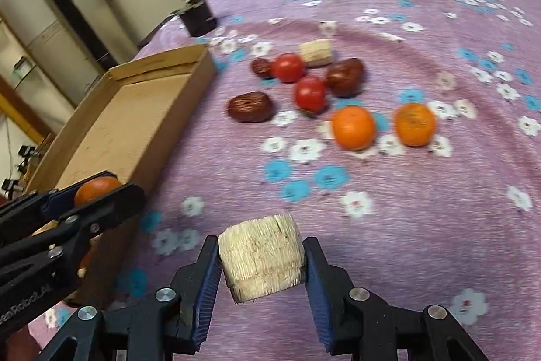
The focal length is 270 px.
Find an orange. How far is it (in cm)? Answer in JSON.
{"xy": [353, 128], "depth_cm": 17.6}
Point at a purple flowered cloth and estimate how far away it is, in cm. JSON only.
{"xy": [484, 223], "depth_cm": 12.4}
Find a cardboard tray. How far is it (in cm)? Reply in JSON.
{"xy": [127, 124], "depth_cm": 31.1}
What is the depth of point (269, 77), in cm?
26.9
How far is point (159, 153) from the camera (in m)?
0.236
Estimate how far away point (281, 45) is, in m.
0.293
